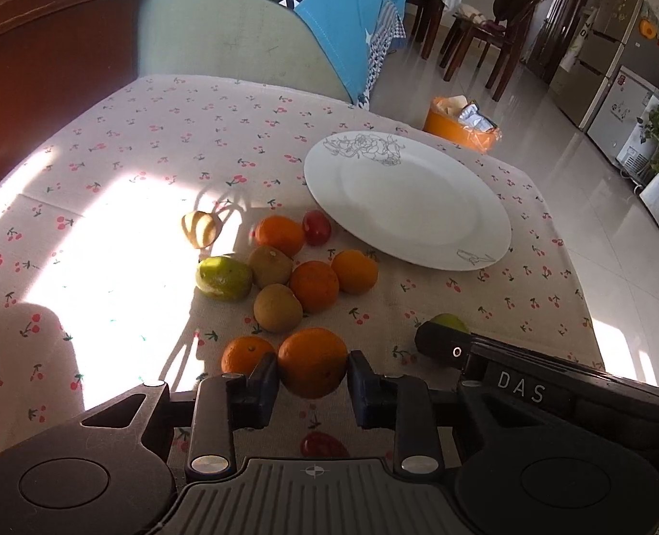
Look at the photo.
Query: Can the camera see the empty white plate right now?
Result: Yes
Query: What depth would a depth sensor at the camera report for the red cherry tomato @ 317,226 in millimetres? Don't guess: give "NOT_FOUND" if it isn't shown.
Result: 257 mm
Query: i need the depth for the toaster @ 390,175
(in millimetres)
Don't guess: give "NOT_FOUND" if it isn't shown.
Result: NOT_FOUND
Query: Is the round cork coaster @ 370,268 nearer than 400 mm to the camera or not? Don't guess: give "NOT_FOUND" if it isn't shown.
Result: NOT_FOUND
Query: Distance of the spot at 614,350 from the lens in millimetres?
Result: 743 mm
